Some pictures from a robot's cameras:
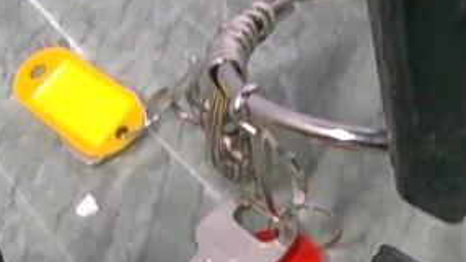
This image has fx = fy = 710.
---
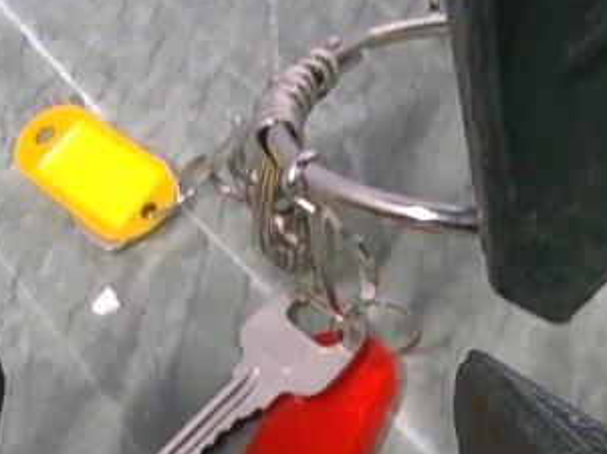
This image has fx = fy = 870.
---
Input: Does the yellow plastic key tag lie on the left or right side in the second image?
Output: left
